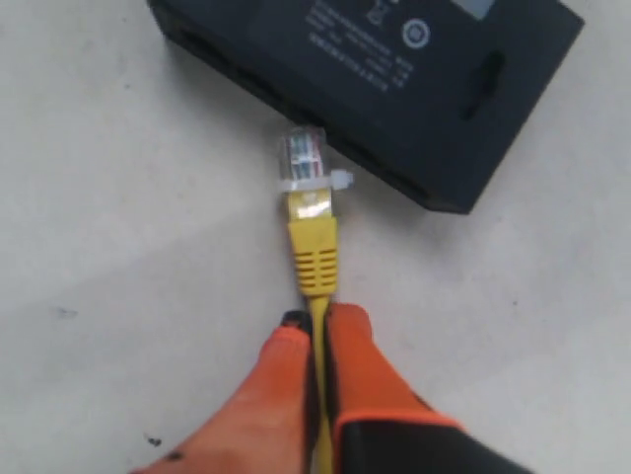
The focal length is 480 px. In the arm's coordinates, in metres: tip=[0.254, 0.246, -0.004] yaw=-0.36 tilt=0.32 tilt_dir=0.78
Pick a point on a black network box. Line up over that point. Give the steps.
Black network box: pixel (424, 89)
Going straight down, the gripper lands at: (315, 343)
Offset right in the picture ~ 0.018 m
Offset up in the picture ~ 0.062 m
Picture right, in the arm's axes = (cos(yaw), sin(yaw)) = (cos(-0.36), sin(-0.36)) = (0.936, -0.352)
Picture up, in the arm's axes = (-sin(yaw), cos(yaw)) = (0.352, 0.936)
Move = offset right * picture right + offset up * picture up = 0.018 * (0.936, -0.352) + 0.062 * (0.352, 0.936) = (0.039, 0.052) m
Target = tip + move = (0.254, 0.246) + (0.039, 0.052) = (0.293, 0.298) m
Length of the move = sqrt(0.039**2 + 0.052**2) = 0.065 m
Already lined up (within 0.02 m)? 0.065 >= 0.02, so no
